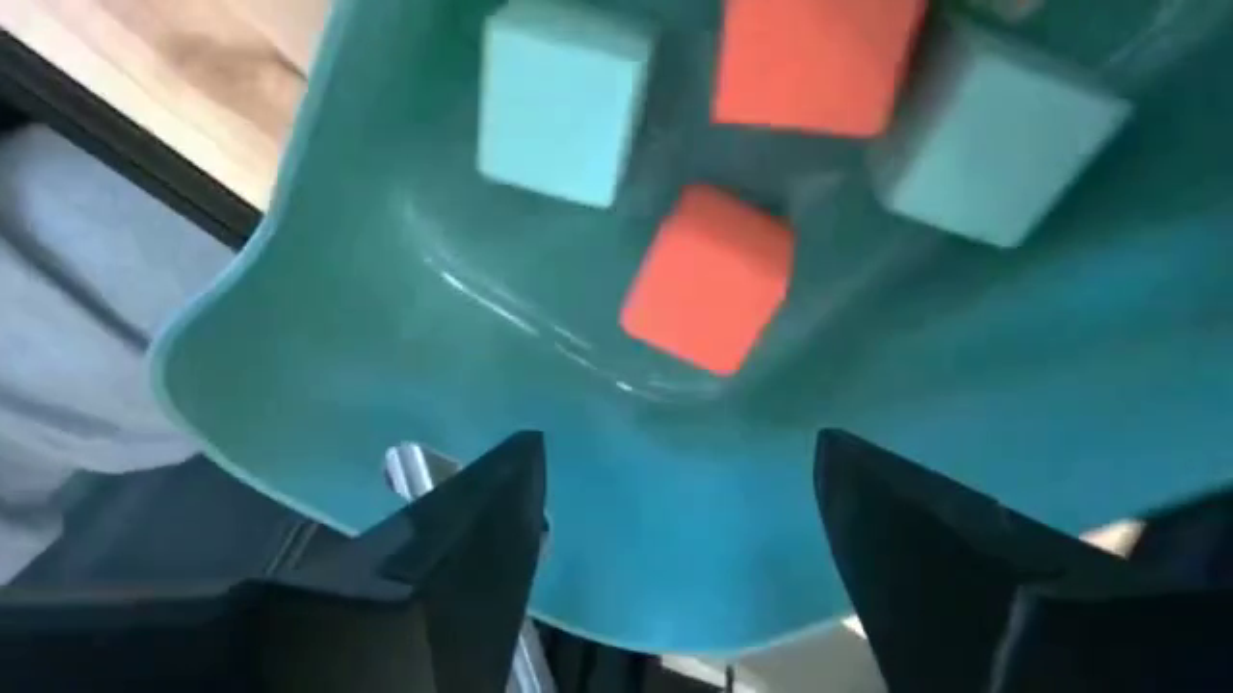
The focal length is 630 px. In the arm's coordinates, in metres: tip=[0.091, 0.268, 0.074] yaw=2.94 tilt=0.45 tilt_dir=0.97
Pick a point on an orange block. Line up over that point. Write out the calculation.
Orange block: pixel (708, 291)
Where the gripper would land: (713, 286)
Error right in the picture: about -0.001 m
Error up in the picture: about -0.002 m
Picture right, in the arm's axes = (cos(yaw), sin(yaw)) = (cos(2.94), sin(2.94)) = (-0.980, 0.200)
Picture up, in the arm's axes = (-sin(yaw), cos(yaw)) = (-0.200, -0.980)
Move = error right * picture right + error up * picture up = -0.001 * (-0.980, 0.200) + (-0.002) * (-0.200, -0.980) = (0.001, 0.002) m
New position = tip + move = (0.091, 0.268) + (0.001, 0.002) = (0.092, 0.270) m
Length of the move = sqrt(0.001^2 + 0.002^2) = 0.002 m
Lined up before the move (within 0.02 m)? 0.002 < 0.02, so yes
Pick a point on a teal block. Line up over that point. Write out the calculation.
Teal block: pixel (567, 51)
Where the gripper would land: (713, 286)
Error right in the picture: about -0.030 m
Error up in the picture: about 0.050 m
Picture right, in the arm's axes = (cos(yaw), sin(yaw)) = (cos(2.94), sin(2.94)) = (-0.980, 0.200)
Picture up, in the arm's axes = (-sin(yaw), cos(yaw)) = (-0.200, -0.980)
Move = error right * picture right + error up * picture up = -0.030 * (-0.980, 0.200) + 0.050 * (-0.200, -0.980) = (0.019, -0.055) m
New position = tip + move = (0.091, 0.268) + (0.019, -0.055) = (0.110, 0.213) m
Length of the move = sqrt(0.019^2 + (-0.055)^2) = 0.058 m
Lined up before the move (within 0.02 m)? 0.058 >= 0.02, so no
